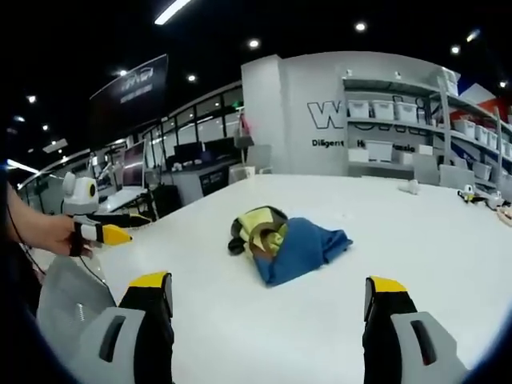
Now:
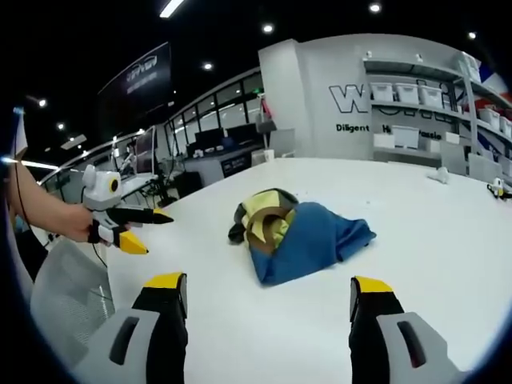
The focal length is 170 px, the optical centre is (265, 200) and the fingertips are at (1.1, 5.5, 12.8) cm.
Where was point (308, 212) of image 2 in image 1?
[297, 226]
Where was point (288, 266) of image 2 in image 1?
[285, 269]
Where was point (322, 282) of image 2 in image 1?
[314, 281]
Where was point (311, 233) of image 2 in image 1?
[302, 242]
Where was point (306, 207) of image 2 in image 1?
[296, 222]
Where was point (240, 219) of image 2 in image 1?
[237, 233]
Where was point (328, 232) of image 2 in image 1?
[315, 241]
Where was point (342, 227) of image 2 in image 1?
[325, 237]
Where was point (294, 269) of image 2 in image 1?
[290, 271]
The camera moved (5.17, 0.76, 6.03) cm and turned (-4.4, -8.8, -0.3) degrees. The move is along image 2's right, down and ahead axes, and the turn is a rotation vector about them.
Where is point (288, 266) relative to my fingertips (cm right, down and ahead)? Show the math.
Same point in image 1: (285, 269)
Lens distortion: small
Without the rotation = (285, 269) rotated by (4.4, 8.8, 0.3) degrees = (311, 256)
Disparity in x = 311 − 288 = 23 px
Pixels from centre = 311 − 265 = 46 px
Depth = (focal length × move right − pixels from centre × move ahead) ÷ disparity = (170 × 5.17 − 46 × 6.03) ÷ 23 = (878.9 − 277.38) ÷ 23 = 601.52 ÷ 23 = 26.2 cm
Right of the camera ≈ 3.7 cm
Down from the camera ≈ 10.9 cm
Offset = (right, down, depth) − fingertips = (3.7, 10.9, 26.2) − (1.1, 5.5, 12.8) = (2.6, 5.4, 13.4) cm
Would the fingertips close on that exact spot? no
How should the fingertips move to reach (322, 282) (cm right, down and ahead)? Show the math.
Same point in image 1: (314, 281)
Lens distortion: noticeable, but triangulation still works here
Without the rotation = (314, 281) rotated by (4.4, 8.8, 0.3) degrees = (341, 270)
Disparity in x = 341 − 322 = 19 px
Pixels from centre = 341 − 265 = 76 px
Depth = (focal length × move right − pixels from centre × move ahead) ÷ disparity = (170 × 5.17 − 76 × 6.03) ÷ 19 = (878.9 − 458.28) ÷ 19 = 420.62 ÷ 19 = 22.1 cm
Right of the camera ≈ 8.4 cm
Down from the camera ≈ 12.0 cm
Offset = (right, down, depth) − fingertips = (8.4, 12.0, 22.1) − (1.1, 5.5, 12.8) = (7.3, 6.5, 9.3) cm
Would the fingertips close on that exact spot? no
